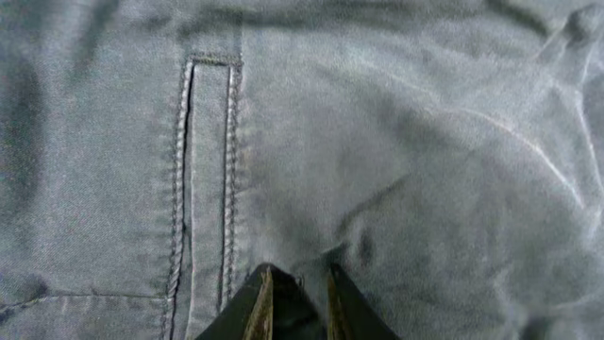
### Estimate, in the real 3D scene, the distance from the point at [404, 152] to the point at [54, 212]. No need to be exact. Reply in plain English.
approx 115 millimetres

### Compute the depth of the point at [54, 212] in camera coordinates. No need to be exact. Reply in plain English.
The point at [54, 212] sits about 93 millimetres away.

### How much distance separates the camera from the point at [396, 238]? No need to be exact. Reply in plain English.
It's about 104 millimetres away.

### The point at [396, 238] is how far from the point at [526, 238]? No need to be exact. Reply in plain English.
Approximately 53 millimetres.

